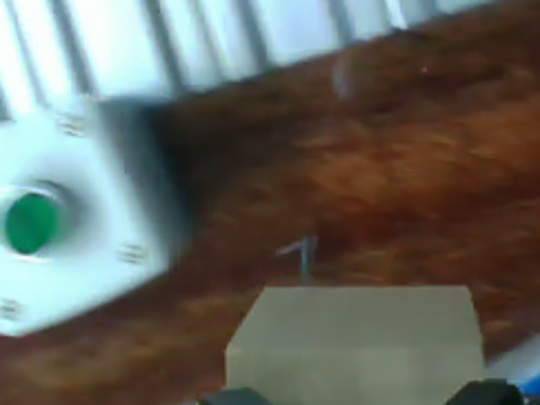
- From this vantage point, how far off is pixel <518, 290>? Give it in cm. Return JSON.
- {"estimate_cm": 44.9}
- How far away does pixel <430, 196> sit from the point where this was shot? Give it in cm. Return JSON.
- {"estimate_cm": 44.7}
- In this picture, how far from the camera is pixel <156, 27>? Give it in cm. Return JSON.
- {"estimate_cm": 45.1}
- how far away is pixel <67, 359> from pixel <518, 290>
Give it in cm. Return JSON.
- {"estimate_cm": 20.6}
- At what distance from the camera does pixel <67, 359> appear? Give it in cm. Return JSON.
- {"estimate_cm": 47.4}
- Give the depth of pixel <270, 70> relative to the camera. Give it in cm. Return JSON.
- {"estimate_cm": 44.8}
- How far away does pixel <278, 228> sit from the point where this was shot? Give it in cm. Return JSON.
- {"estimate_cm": 45.6}
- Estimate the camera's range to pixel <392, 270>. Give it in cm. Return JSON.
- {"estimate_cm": 45.4}
